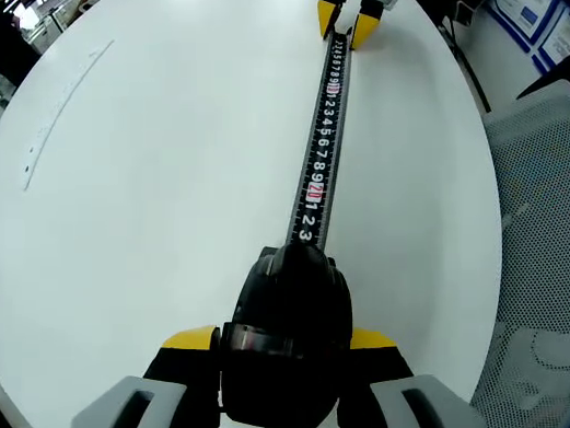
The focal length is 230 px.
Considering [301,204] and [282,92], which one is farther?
[282,92]

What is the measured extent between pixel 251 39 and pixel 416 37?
0.804 feet

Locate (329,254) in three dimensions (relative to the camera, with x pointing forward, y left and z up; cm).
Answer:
(15.3, -3.0, -2.7)

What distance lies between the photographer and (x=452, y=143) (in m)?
0.178

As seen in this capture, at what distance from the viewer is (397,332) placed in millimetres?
138

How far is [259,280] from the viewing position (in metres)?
0.094

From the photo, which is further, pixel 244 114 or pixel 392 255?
pixel 244 114

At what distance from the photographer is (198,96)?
0.189 metres

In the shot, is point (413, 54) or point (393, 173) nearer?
point (393, 173)

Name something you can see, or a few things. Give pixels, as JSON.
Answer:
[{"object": "grey mesh chair", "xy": [565, 266]}]

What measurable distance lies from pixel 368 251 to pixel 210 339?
0.382ft

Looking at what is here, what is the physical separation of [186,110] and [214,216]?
4.30 inches

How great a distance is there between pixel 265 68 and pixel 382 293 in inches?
8.91

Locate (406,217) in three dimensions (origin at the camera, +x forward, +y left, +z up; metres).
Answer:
(0.159, -0.093, -0.002)

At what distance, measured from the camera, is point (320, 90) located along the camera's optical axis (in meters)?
0.183

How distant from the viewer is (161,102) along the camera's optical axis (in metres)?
0.190

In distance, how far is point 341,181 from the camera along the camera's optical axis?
16.7 cm

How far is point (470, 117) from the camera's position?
0.189m
